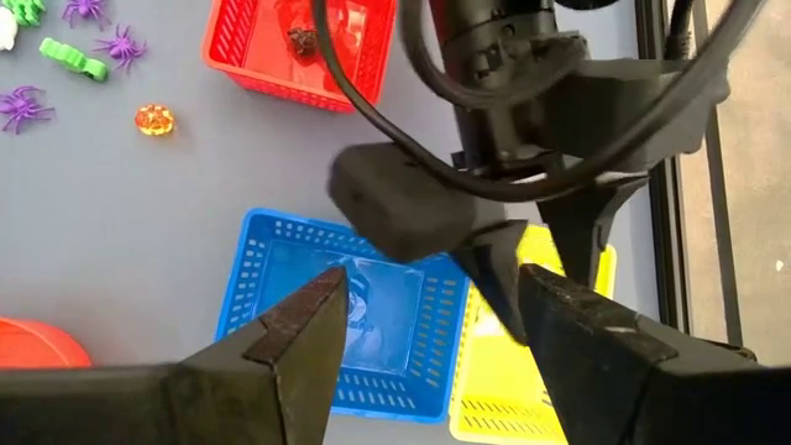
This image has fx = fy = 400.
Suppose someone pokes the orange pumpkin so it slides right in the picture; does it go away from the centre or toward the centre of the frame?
toward the centre
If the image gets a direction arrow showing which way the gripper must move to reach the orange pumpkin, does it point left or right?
left
